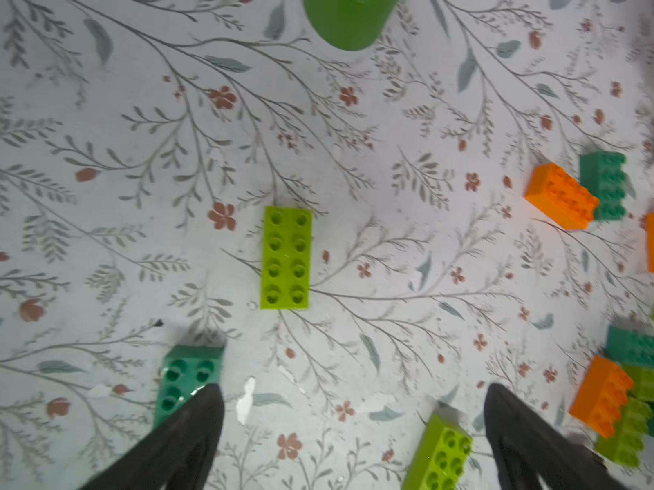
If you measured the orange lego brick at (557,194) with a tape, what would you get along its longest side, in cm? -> Approximately 6.9cm.
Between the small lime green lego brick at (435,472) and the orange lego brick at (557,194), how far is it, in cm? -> Approximately 24.8cm.
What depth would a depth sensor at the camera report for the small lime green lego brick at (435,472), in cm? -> Approximately 21.8cm.
